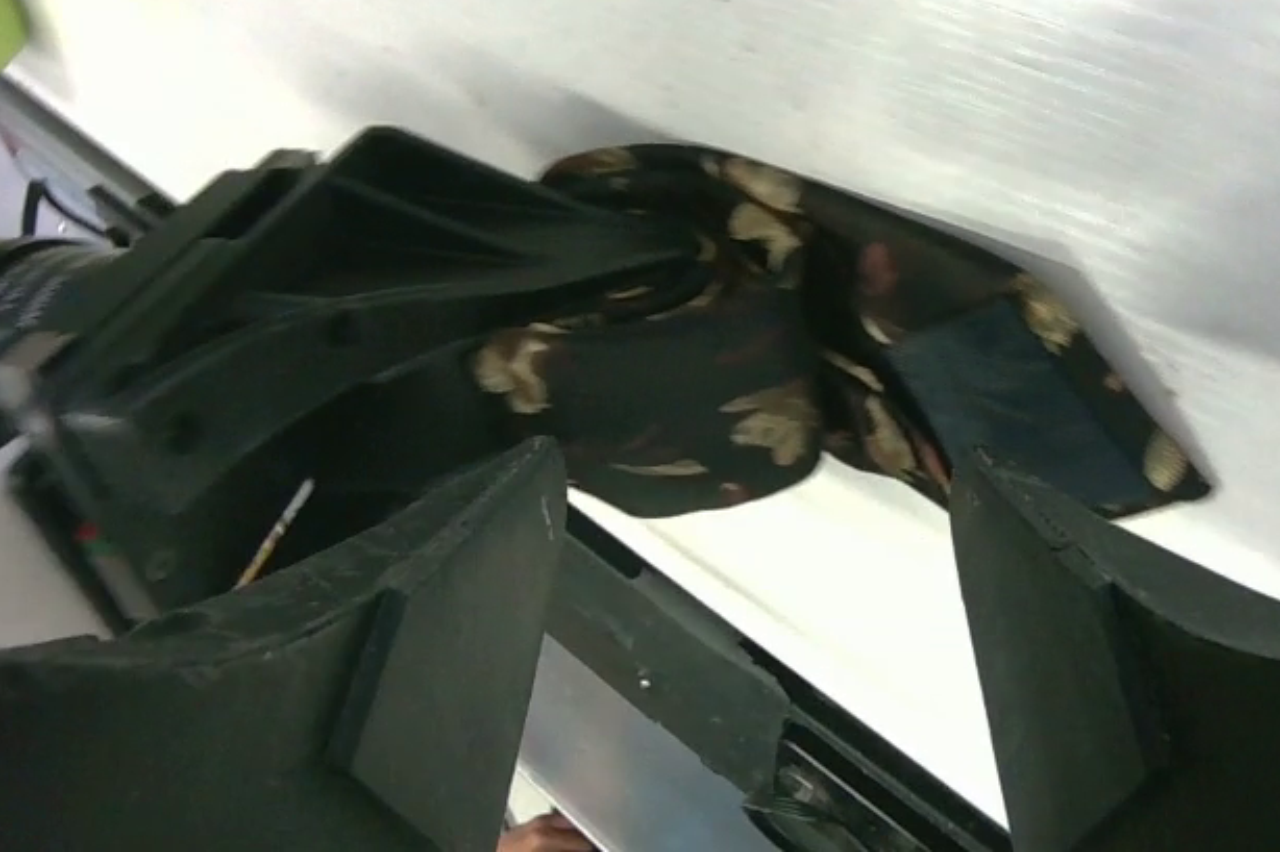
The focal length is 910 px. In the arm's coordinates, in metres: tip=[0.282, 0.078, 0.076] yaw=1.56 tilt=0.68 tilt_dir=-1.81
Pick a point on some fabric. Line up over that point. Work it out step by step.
Fabric: pixel (849, 336)
Where the gripper would land: (932, 292)
Gap right in the image ~ -0.019 m
Gap up in the image ~ -0.022 m
Image right, in the arm's axes = (cos(yaw), sin(yaw)) = (cos(1.56), sin(1.56)) = (0.011, 1.000)
Image up, in the arm's axes = (-sin(yaw), cos(yaw)) = (-1.000, 0.011)
Move = gap right * image right + gap up * image up = -0.019 * (0.011, 1.000) + (-0.022) * (-1.000, 0.011) = (0.022, -0.019) m
Target = tip + move = (0.282, 0.078) + (0.022, -0.019) = (0.304, 0.059) m
Distance to move = sqrt(0.022**2 + (-0.019)**2) = 0.029 m
Lined up already (within 0.02 m)? 0.029 >= 0.02, so no
